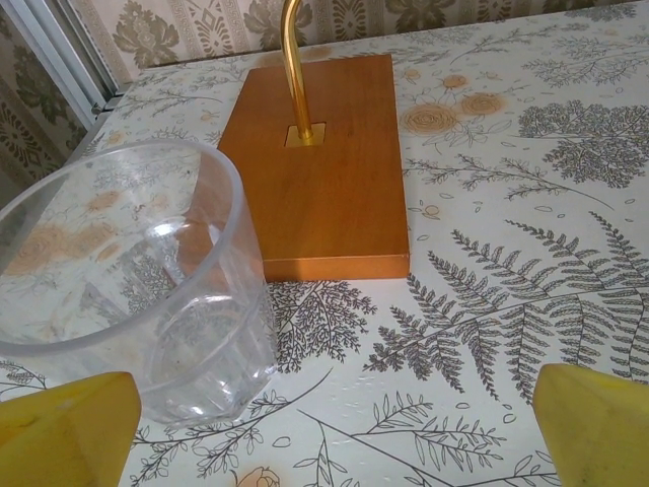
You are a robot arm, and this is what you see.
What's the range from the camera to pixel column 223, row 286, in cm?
11.5 cm.
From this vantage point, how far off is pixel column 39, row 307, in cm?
12.9 cm.
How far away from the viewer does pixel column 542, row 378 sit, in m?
0.088 m.
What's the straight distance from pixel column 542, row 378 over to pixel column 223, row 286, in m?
0.085 m.
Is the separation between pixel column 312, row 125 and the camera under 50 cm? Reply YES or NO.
YES.
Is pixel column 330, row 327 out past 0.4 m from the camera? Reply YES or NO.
NO.
